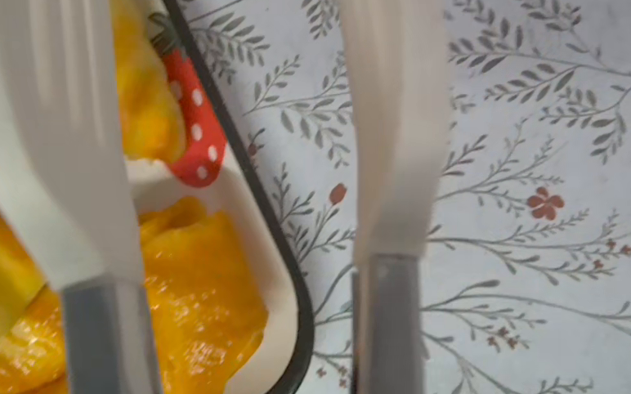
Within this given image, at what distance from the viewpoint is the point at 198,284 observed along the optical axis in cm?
21.5

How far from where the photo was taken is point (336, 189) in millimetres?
259

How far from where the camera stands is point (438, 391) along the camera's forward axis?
0.254 meters

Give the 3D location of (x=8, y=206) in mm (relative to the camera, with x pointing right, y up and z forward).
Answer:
(-37, -1, 63)

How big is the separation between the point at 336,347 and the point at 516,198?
0.341 ft

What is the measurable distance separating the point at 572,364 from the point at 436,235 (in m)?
0.078

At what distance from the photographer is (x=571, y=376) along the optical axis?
25.3cm

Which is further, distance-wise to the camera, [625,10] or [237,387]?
[625,10]

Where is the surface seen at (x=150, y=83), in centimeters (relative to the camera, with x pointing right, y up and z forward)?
(-7.3, 4.6, 23.2)

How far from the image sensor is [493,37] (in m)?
0.262

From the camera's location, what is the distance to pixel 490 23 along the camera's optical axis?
0.262m

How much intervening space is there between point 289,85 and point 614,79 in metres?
0.147

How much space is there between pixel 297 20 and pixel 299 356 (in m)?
0.147

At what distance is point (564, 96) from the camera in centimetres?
26.0

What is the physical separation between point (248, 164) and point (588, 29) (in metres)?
0.166

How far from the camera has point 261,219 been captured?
24.2cm

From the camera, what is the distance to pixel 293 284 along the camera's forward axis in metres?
0.240

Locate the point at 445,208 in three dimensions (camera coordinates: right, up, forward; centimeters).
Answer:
(5.8, -0.5, 25.8)

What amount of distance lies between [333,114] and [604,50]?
12.6 cm
